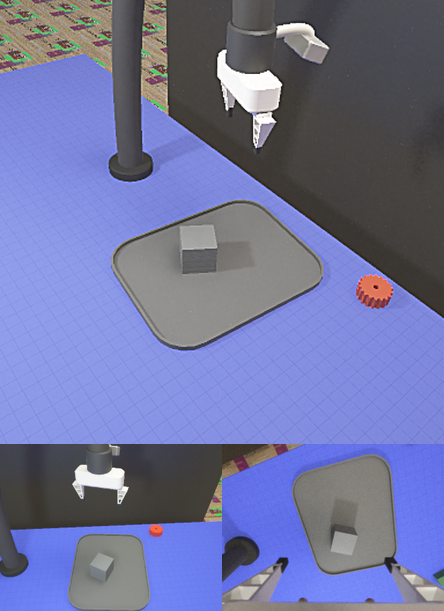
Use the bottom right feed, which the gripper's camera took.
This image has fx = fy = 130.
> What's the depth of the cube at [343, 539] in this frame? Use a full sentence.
Looking through the camera, the cube at [343, 539] is about 30.7 centimetres away.
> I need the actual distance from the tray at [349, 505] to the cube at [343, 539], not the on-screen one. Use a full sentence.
Measured in 3D, the distance from the tray at [349, 505] to the cube at [343, 539] is 9.3 centimetres.
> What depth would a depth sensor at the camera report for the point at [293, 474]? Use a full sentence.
As far as I can tell, the point at [293, 474] is 31.0 centimetres from the camera.
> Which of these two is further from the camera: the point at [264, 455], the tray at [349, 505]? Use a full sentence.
Checking the point at [264, 455] against the tray at [349, 505], the farther from the camera turns out to be the point at [264, 455].
